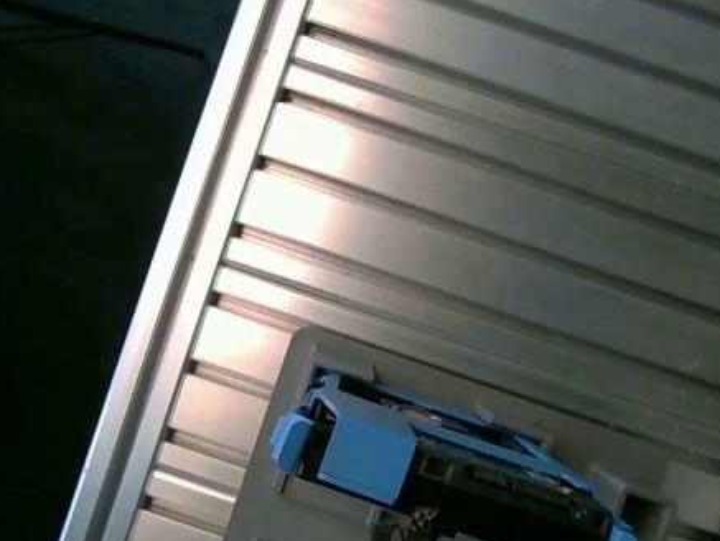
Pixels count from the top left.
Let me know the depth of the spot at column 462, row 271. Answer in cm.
36.0 cm
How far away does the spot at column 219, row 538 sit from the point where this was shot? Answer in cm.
35.2 cm
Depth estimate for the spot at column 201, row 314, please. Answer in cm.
36.0 cm
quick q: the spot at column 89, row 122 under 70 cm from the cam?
no
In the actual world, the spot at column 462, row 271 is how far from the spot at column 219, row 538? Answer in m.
0.198 m
